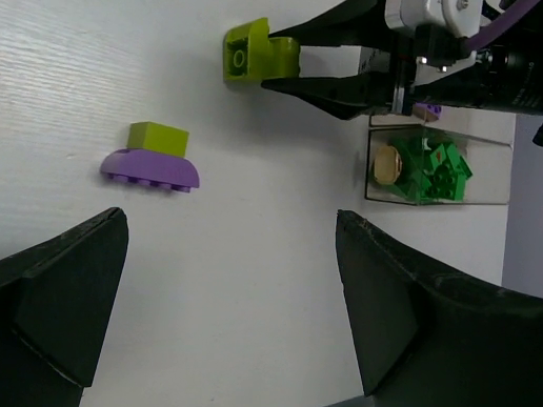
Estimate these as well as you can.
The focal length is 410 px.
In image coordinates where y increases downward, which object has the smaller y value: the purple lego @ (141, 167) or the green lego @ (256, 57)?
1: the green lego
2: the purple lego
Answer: 1
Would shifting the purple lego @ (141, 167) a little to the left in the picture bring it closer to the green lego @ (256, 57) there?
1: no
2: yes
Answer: 1
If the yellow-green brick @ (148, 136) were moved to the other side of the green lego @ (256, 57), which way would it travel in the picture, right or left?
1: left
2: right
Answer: 2
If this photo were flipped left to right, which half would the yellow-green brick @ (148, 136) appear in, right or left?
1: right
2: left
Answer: 1
